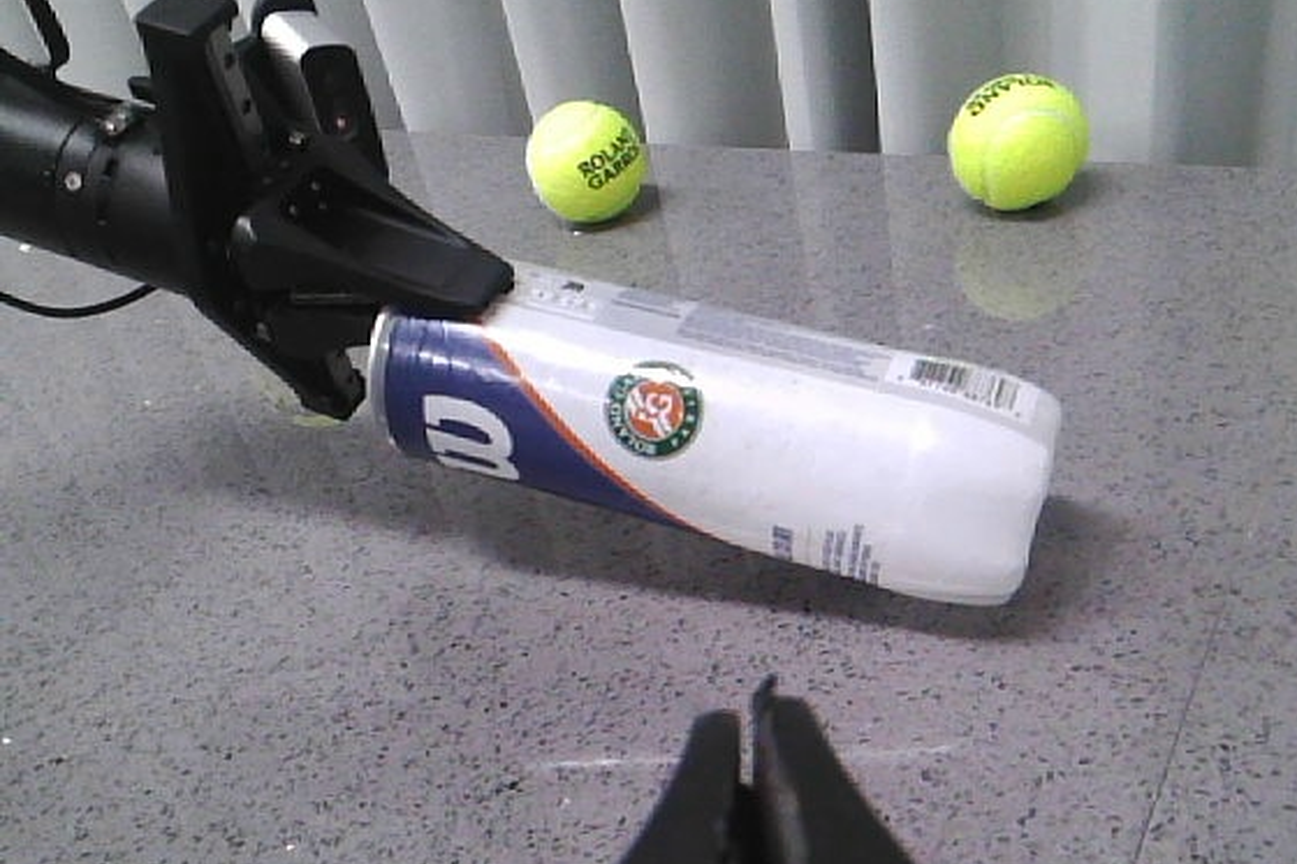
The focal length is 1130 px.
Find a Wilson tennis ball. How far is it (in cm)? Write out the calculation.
Pixel: (584, 151)
Opposite edges: (558, 105), (614, 217)
Size in the image = sqrt((614 - 558)**2 + (217 - 105)**2) = 125 px
Real size ~ 6.9 cm
Depth = focal length * real size / size in the image = 1130 * 6.9 / 125 = 62.4 cm
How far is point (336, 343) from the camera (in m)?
0.37
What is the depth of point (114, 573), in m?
0.45
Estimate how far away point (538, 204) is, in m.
0.72
